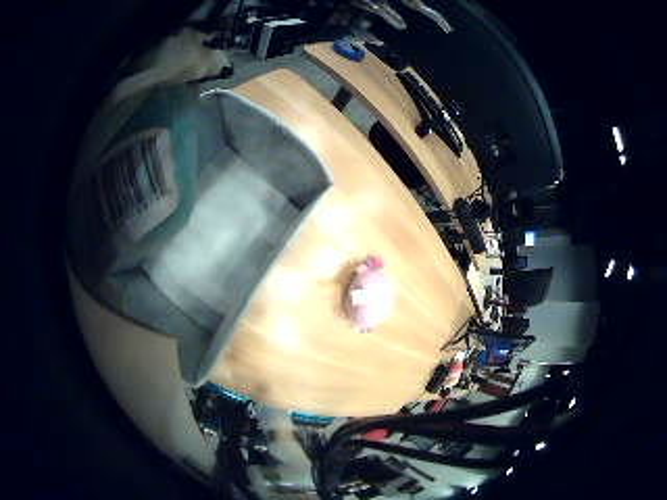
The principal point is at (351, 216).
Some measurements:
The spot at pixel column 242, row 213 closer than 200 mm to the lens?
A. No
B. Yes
A. No
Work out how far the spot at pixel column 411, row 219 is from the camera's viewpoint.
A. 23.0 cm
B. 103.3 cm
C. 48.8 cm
C. 48.8 cm
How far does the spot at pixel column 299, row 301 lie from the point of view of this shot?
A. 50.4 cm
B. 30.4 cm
B. 30.4 cm
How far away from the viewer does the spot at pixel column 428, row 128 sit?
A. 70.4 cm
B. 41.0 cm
B. 41.0 cm
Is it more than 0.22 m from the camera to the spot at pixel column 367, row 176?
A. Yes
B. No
A. Yes
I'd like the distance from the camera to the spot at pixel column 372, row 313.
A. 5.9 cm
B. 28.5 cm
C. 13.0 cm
B. 28.5 cm
